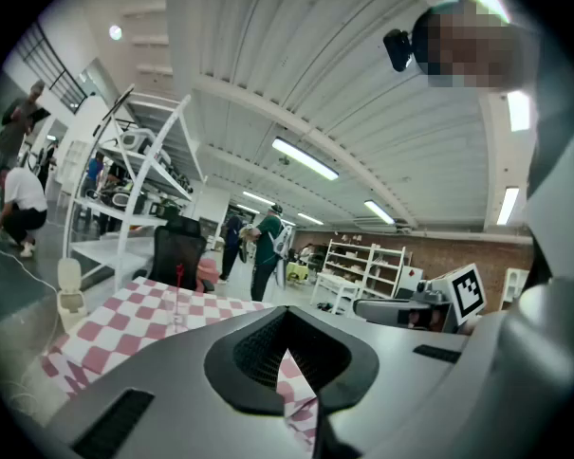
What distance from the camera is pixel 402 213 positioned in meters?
3.015

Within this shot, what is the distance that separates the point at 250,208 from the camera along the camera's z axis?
5473 mm

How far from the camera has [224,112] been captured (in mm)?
1926

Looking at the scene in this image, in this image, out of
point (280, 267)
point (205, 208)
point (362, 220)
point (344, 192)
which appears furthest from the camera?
point (205, 208)

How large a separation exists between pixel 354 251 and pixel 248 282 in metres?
3.812

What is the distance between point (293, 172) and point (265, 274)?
8.556 ft

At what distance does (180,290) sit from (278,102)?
2.310m

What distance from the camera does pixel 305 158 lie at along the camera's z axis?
2.098 metres

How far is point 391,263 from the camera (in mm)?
3726

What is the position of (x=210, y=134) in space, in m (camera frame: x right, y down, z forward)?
(-1.661, -2.100, 2.600)

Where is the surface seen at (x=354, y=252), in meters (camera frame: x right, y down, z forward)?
(2.471, 0.840, 4.932)

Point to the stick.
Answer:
[179, 277]

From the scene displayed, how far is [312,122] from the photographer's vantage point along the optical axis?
1.800 metres

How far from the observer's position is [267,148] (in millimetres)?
2733

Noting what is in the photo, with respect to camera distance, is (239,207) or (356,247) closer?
(356,247)

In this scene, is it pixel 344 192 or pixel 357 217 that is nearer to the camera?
pixel 344 192

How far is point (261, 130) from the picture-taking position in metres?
2.240

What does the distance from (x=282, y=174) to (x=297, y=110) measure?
1.990 m
